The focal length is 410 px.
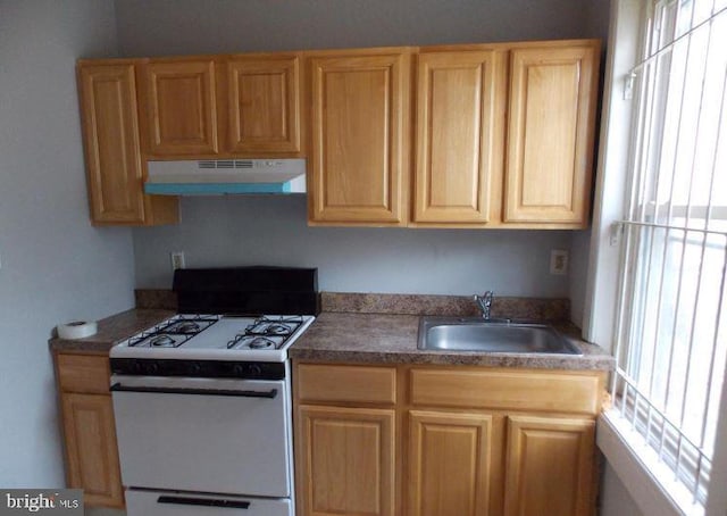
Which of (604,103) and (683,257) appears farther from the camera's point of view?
(604,103)

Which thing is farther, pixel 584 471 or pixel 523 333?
pixel 523 333

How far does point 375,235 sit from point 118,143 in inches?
50.7

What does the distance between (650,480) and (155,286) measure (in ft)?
7.74

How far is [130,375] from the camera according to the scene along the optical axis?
5.54ft

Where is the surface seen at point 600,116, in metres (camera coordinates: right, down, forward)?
(0.96, -0.57, 1.66)

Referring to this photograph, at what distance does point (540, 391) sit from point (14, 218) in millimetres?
2164

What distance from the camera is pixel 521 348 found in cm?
196

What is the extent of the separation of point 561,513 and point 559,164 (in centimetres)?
139

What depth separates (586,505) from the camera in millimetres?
1593

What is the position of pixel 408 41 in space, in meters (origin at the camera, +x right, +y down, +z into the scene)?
(0.22, -1.04, 1.98)

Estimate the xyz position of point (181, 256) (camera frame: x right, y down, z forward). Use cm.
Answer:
(-101, -1, 228)

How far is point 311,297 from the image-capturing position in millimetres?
2109

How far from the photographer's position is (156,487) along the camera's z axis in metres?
1.75

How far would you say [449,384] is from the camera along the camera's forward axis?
1.61m

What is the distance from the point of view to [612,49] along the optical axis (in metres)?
1.52

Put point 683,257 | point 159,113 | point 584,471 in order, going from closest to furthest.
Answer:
point 683,257, point 584,471, point 159,113

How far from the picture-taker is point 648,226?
1.39 meters

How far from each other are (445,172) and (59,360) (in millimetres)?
1876

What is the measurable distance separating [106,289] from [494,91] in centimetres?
209

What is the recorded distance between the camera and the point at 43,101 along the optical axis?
68.4 inches

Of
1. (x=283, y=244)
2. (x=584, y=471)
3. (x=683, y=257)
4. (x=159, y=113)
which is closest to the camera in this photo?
(x=683, y=257)

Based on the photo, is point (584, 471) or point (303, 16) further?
point (303, 16)
